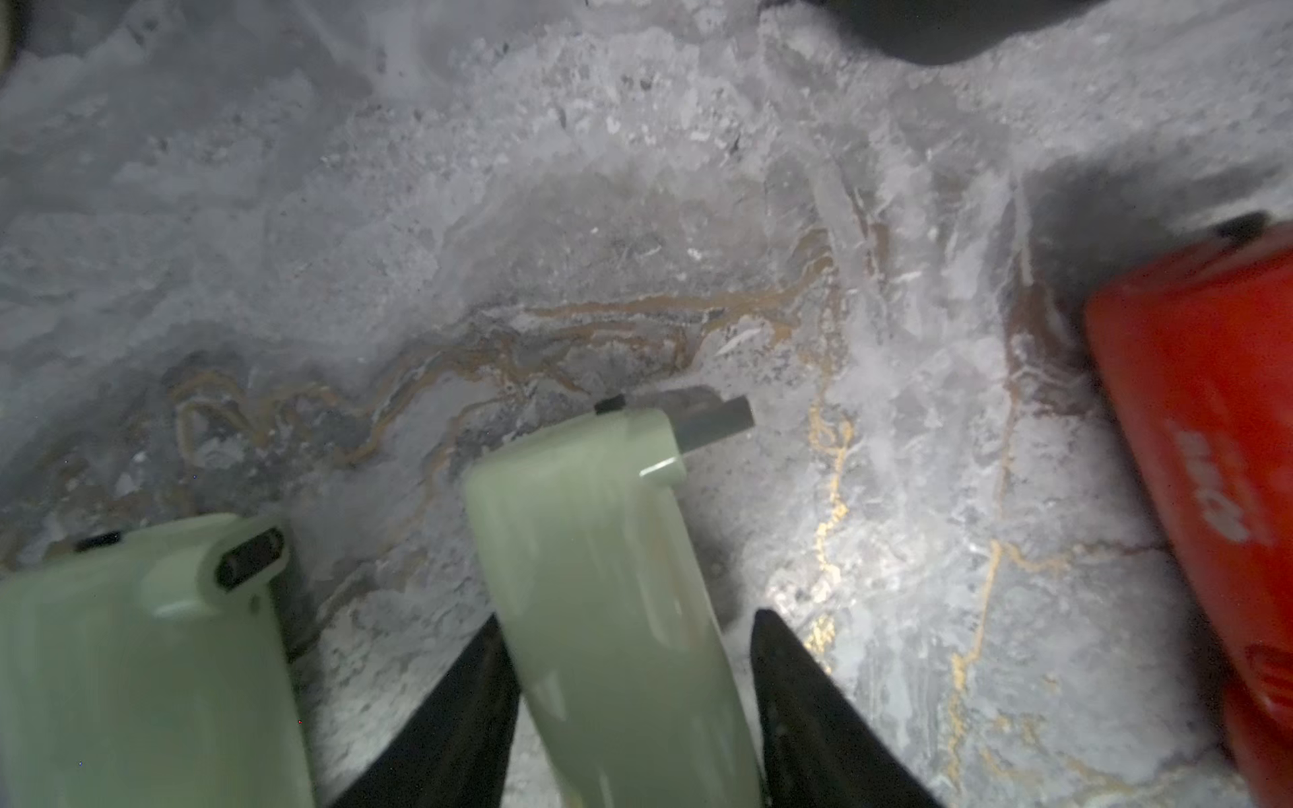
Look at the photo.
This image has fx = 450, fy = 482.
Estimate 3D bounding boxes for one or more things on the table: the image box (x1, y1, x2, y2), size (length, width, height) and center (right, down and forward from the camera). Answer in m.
black object: [215, 528, 285, 591], [0.006, 0.003, 0.020], [-0.078, 0.028, 0.093] m

